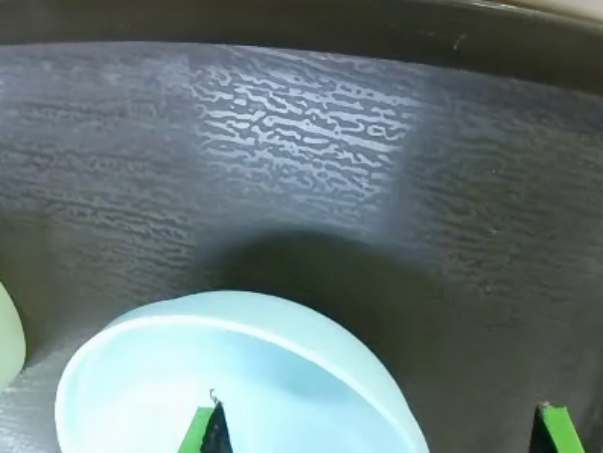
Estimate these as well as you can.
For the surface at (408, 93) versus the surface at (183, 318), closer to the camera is the surface at (183, 318).
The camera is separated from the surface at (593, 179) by 5.6 inches.
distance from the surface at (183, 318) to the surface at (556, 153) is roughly 4.2 inches
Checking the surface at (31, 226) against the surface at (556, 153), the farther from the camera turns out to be the surface at (31, 226).
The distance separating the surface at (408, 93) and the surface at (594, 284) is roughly 3.2 inches.
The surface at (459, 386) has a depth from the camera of 6.8 inches.
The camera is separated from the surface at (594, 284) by 6.0 inches.
